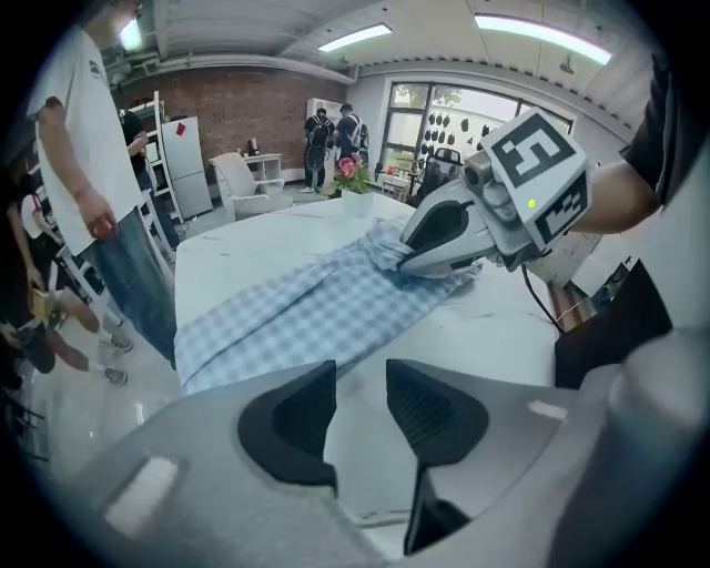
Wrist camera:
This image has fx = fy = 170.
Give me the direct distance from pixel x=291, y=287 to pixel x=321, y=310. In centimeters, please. about 6.0 centimeters
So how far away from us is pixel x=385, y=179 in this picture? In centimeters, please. about 338.6 centimeters
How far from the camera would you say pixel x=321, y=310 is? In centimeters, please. about 20.8 centimeters
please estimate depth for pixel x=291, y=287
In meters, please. about 0.230 meters
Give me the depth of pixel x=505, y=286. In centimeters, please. about 30.2 centimeters
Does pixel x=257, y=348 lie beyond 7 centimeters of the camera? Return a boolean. true
